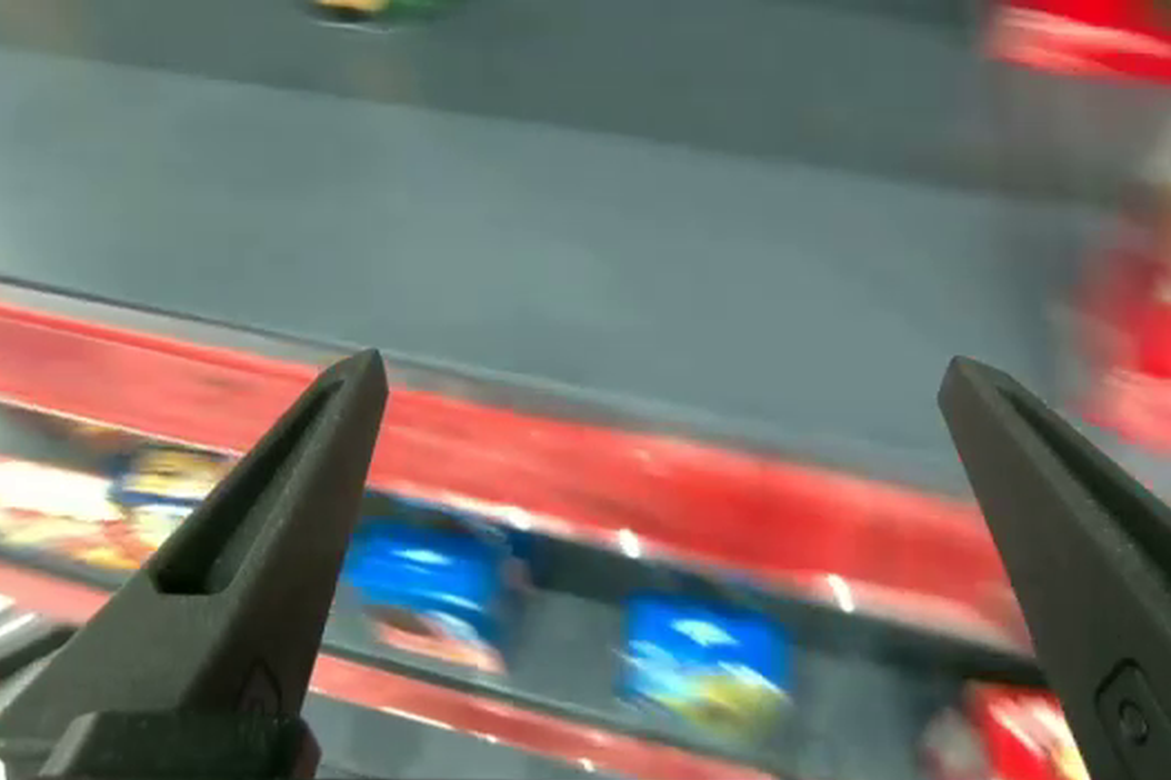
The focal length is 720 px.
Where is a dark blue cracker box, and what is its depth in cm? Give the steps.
Location: (705, 647)
Opposite edges: (625, 654), (787, 683)
Span in the image = √((787 − 625)² + (683 − 654)²) = 165 px
Physical span ≈ 9.8 cm
Depth = focal length × physical span ÷ span in the image = 720 × 9.8 ÷ 165 = 42.8 cm
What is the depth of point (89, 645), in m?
0.07
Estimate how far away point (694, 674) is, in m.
0.44
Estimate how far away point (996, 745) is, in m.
0.42
